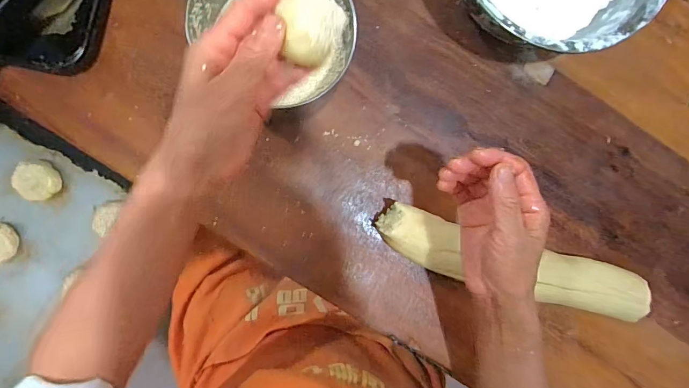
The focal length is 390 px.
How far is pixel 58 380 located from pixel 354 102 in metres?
0.33

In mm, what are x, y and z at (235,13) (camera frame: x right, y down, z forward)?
(-66, -109, 235)

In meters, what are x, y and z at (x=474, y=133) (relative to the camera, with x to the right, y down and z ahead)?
(0.143, -0.067, 0.427)

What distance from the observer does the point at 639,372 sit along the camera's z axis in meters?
0.45

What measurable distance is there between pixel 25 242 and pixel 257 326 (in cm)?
35.3

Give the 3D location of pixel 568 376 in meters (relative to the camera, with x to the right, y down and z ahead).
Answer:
(0.266, 0.217, 0.460)

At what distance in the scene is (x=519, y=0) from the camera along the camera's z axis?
44.4 centimetres

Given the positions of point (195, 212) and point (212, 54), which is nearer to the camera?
point (212, 54)

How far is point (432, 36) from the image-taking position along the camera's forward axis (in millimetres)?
424

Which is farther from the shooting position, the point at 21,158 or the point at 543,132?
the point at 21,158

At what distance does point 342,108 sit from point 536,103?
218 millimetres

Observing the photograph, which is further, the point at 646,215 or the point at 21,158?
the point at 21,158

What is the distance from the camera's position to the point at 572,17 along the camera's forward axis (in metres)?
0.43

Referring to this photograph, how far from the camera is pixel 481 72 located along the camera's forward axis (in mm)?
426

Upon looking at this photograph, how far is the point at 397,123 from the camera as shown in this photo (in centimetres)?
41.6

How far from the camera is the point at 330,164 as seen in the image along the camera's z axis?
16.17 inches

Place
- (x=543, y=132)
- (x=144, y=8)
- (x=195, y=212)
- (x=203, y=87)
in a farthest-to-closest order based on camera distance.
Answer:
(x=543, y=132) > (x=144, y=8) > (x=195, y=212) > (x=203, y=87)

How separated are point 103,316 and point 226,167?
0.426ft

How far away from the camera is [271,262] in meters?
0.40

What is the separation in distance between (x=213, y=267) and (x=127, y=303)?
0.884 feet

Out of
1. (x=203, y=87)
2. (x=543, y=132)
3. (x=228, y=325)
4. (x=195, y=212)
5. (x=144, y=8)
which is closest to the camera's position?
(x=203, y=87)

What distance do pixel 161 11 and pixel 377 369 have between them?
45.1cm

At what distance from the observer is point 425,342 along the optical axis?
426 millimetres
